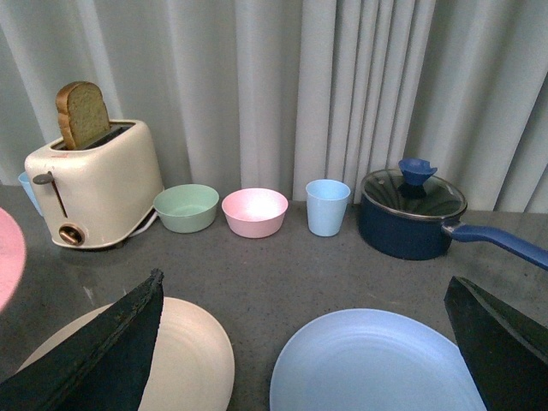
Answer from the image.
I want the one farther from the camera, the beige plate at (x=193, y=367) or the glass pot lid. I'd go with the glass pot lid.
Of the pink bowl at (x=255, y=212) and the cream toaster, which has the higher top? It's the cream toaster.
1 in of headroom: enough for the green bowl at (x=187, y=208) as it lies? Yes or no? no
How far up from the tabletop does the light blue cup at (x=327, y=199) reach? It stands 3.2 in high.
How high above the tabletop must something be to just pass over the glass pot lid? Its top is 5.1 in up.
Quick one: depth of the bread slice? Depth: 21.9 in.
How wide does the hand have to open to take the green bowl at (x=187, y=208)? Looks like 4.5 in.
